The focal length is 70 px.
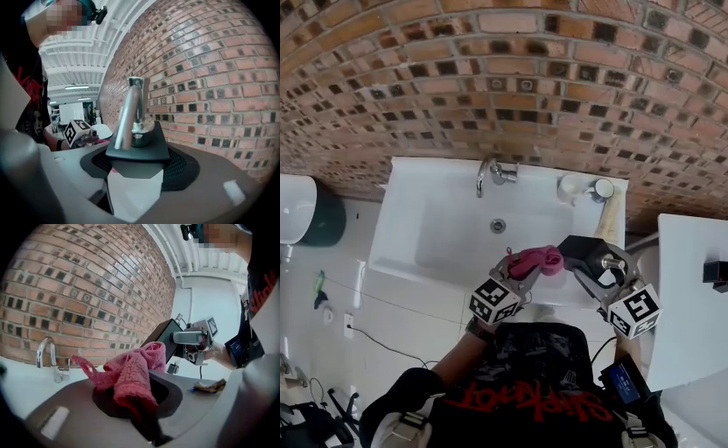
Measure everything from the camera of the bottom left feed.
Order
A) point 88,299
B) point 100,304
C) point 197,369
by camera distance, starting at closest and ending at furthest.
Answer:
point 88,299 → point 100,304 → point 197,369

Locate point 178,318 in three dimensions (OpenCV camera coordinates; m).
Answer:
(0.110, -0.050, 0.187)

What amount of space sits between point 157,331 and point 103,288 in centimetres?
41.3

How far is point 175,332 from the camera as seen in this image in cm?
14.6

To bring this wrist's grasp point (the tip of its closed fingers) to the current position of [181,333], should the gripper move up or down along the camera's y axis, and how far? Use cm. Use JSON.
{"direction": "up", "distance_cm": 5.5}

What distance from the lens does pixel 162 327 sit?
16.4 centimetres

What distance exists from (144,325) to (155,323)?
246 millimetres

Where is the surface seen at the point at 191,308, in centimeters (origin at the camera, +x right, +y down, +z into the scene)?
(92.5, -51.1, 105.7)

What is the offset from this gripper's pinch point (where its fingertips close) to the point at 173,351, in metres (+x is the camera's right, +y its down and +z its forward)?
(0.067, -0.011, 0.041)

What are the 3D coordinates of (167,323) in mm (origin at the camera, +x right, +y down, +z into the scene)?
(60, -27, 152)

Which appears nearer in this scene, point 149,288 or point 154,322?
point 149,288

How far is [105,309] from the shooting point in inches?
14.32

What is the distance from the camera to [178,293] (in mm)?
1252

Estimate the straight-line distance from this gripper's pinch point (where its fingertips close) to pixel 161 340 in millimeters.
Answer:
60

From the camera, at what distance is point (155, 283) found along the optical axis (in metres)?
0.67

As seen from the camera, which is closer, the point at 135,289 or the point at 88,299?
the point at 88,299

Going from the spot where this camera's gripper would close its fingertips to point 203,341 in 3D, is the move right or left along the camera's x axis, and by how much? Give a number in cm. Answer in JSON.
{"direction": "right", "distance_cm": 15.7}

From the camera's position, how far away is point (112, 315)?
412 millimetres

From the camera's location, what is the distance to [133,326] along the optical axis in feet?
1.91

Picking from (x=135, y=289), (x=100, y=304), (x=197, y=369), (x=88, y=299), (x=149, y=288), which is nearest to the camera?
(x=88, y=299)

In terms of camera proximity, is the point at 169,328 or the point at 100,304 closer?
the point at 169,328

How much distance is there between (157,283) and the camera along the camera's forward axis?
70.4 centimetres

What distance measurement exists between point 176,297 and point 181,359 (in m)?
1.30

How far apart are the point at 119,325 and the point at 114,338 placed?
10.7 cm

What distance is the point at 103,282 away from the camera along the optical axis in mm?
301

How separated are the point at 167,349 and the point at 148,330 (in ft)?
2.11

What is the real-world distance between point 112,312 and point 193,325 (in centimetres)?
44.8
